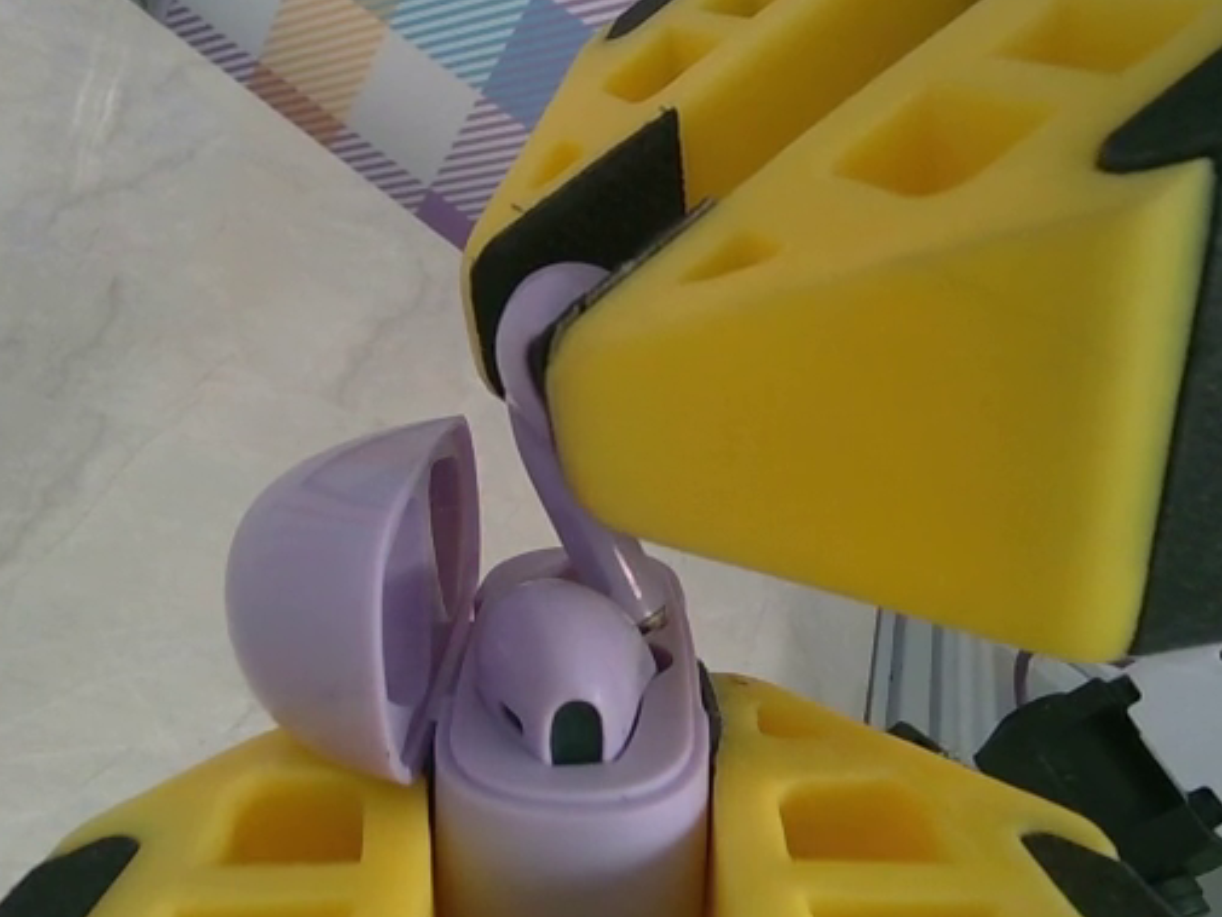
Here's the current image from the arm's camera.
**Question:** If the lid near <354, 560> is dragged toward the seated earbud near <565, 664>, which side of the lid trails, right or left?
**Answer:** Left.

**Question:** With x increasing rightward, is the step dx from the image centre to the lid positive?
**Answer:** No.

